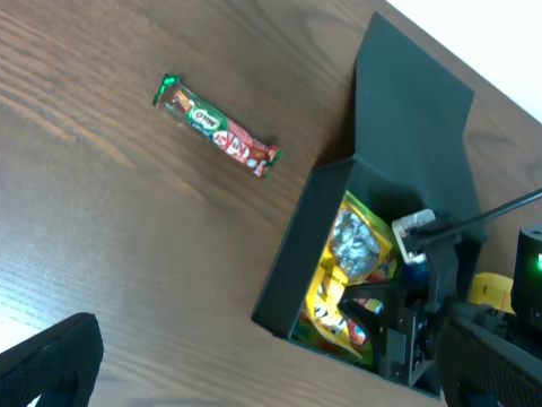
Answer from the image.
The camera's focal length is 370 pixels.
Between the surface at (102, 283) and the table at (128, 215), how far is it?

65 mm

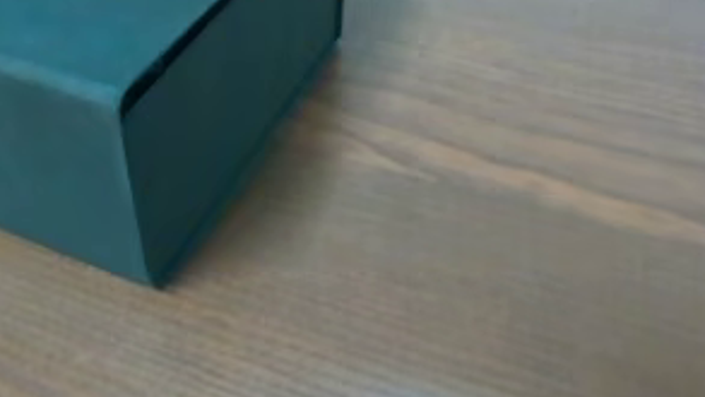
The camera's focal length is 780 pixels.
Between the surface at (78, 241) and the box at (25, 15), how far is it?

80 mm

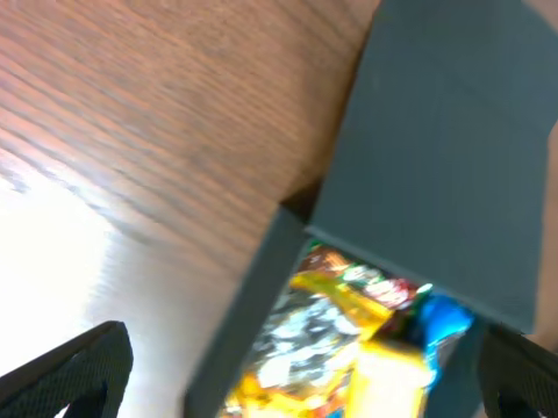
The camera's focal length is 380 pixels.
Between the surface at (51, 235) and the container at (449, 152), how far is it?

290 mm

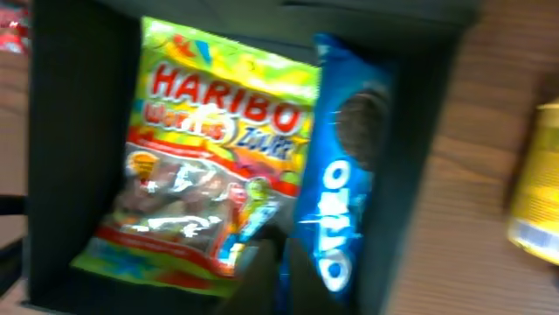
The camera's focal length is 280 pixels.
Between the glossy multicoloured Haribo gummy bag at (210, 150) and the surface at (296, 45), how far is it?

91 mm

